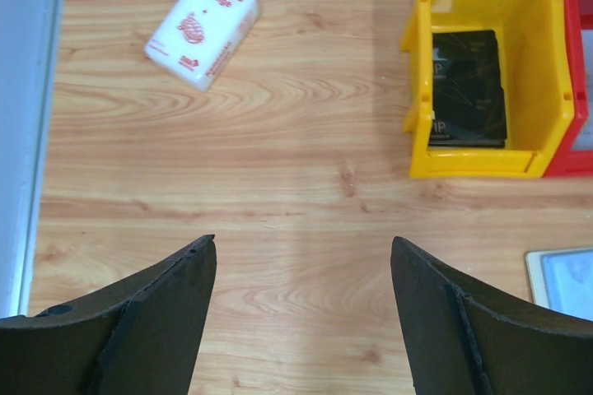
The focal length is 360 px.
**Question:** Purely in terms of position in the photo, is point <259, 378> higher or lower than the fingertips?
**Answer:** lower

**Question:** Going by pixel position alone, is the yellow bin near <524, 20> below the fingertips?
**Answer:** no

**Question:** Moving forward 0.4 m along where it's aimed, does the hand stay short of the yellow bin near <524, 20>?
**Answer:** no

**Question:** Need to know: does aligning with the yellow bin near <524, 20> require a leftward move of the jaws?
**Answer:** no

